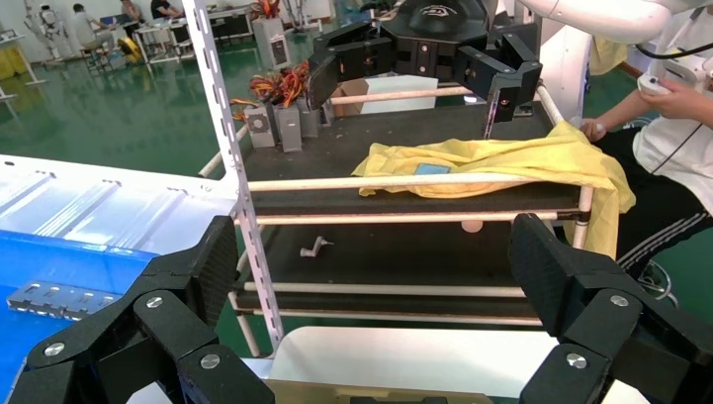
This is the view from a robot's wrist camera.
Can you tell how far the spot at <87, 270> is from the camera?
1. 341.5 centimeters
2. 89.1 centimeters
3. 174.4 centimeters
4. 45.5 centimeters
4
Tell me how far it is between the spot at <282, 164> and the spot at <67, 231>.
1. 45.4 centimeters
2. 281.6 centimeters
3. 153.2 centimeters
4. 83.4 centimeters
4
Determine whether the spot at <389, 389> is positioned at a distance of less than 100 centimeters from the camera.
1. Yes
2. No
1
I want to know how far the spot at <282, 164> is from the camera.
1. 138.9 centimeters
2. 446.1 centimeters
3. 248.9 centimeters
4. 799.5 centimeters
1
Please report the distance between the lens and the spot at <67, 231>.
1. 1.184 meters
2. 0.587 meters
2
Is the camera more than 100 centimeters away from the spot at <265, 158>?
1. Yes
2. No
1
